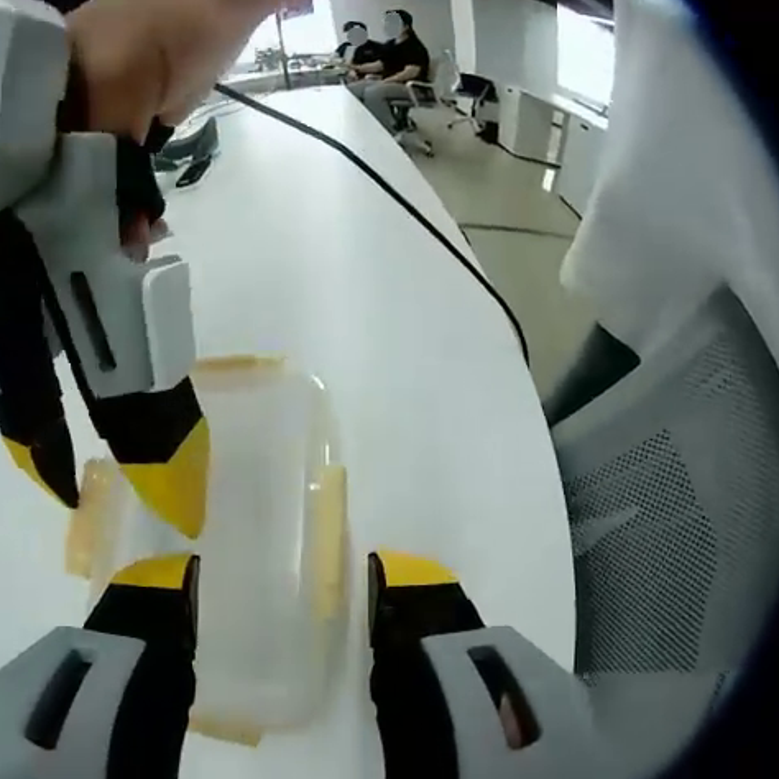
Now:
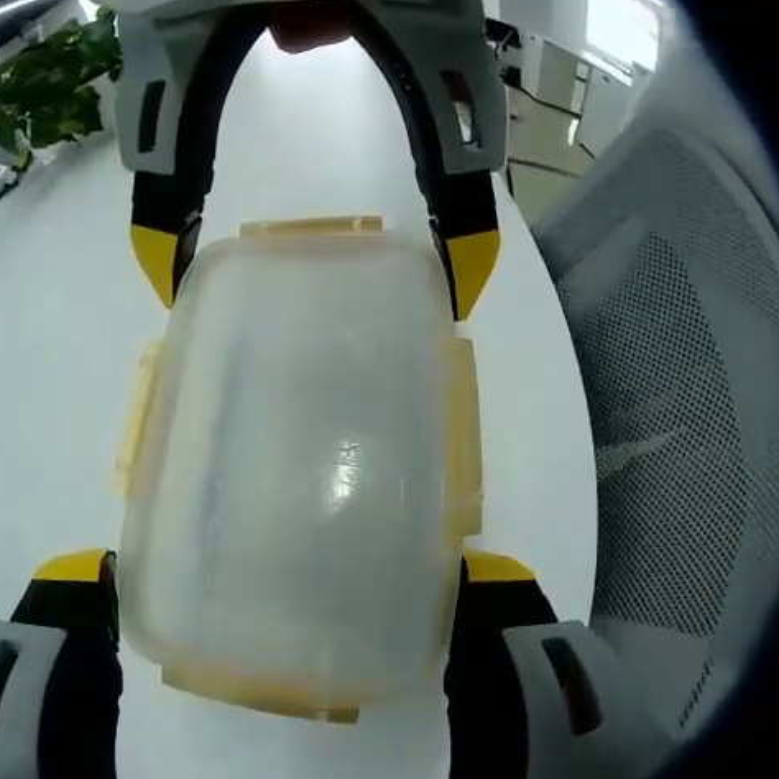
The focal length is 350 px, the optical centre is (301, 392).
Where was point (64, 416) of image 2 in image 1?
hidden
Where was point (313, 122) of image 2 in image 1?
[304, 270]
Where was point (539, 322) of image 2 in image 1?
[548, 576]
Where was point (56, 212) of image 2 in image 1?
hidden
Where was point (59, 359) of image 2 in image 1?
[51, 584]
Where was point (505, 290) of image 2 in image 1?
[519, 546]
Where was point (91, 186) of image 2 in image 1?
hidden
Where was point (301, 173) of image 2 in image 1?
[294, 372]
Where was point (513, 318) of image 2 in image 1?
[522, 579]
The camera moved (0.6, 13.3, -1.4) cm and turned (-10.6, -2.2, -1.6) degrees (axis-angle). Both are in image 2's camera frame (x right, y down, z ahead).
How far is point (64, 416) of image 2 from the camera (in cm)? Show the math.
Match in image 1: hidden, so can't triangulate
Estimated depth ≈ 21.0 cm
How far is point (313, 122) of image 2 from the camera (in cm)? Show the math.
Match in image 1: (304, 270)
Lens distortion: too large to triangulate
Estimated depth ≈ 31.1 cm
